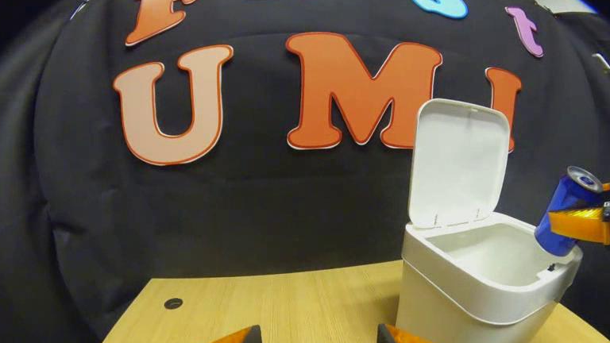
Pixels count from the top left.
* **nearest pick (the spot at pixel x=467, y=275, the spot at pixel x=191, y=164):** The spot at pixel x=467, y=275.
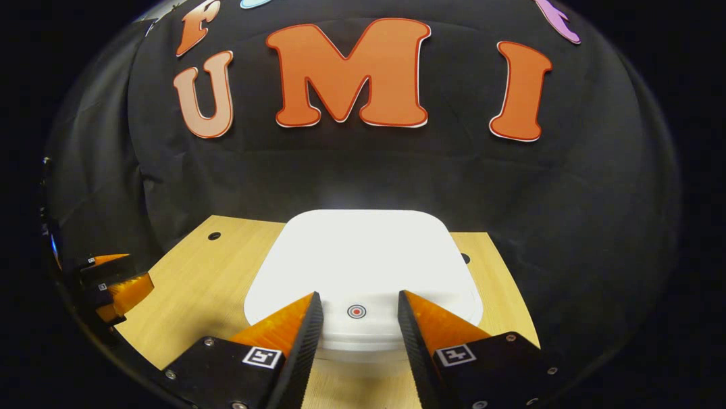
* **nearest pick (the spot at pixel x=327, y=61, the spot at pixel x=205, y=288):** The spot at pixel x=327, y=61.
